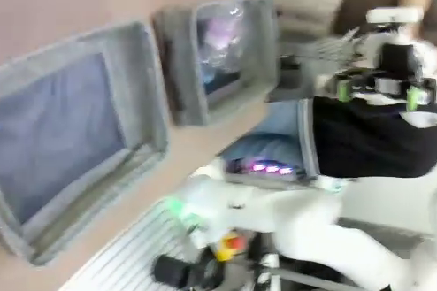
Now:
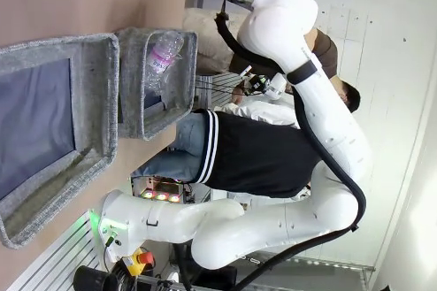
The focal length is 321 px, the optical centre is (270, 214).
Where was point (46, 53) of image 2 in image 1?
[66, 54]
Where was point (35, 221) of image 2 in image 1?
[64, 237]
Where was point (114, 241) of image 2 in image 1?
[197, 228]
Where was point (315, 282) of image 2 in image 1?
hidden
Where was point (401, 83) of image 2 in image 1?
out of view
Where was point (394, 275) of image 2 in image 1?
out of view
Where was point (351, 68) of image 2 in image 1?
out of view
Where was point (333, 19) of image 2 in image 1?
out of view
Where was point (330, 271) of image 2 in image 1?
out of view
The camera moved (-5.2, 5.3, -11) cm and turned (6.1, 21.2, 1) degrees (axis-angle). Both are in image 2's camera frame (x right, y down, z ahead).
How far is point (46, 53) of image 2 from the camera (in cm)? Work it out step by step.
Same point in image 1: (66, 54)
Lens distortion: too large to triangulate
Depth by eye ~ 33.0 cm
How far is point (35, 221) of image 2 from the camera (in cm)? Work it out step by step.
Same point in image 1: (64, 237)
Lens distortion: too large to triangulate
Depth by eye ~ 32.5 cm
